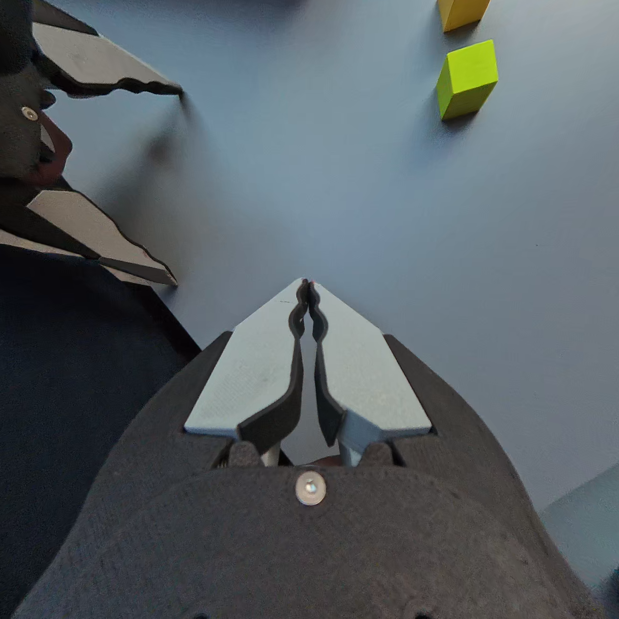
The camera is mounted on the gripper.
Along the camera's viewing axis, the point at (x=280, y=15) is 20.4 centimeters out.
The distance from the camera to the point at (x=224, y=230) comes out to 22.1 centimeters.
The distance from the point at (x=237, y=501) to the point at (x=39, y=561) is 16.9 centimeters.
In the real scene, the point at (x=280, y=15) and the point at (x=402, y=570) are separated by 31.9 centimeters, point to point.
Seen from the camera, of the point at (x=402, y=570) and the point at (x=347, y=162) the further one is the point at (x=347, y=162).
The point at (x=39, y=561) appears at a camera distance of 12.8 centimeters.
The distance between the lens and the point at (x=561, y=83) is 17.2 centimeters.
